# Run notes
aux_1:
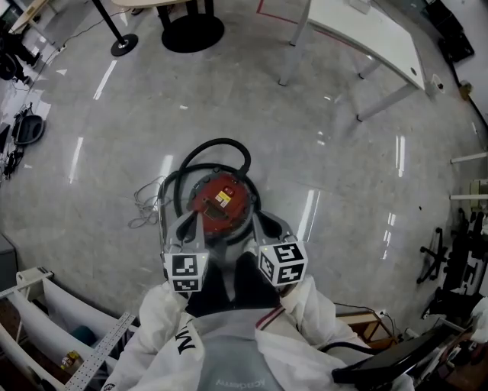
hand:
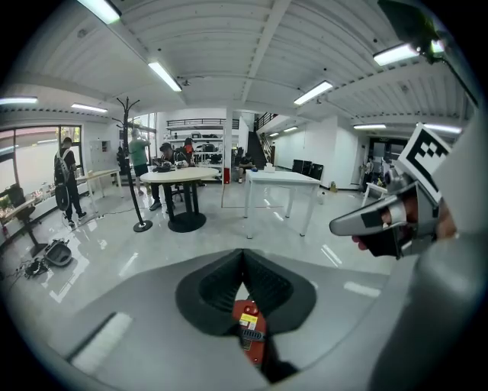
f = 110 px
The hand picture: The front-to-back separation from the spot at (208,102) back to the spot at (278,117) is 1.37 m.
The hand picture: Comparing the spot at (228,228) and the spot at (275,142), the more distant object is the spot at (275,142).
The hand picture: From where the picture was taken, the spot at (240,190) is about 2.94 m away.
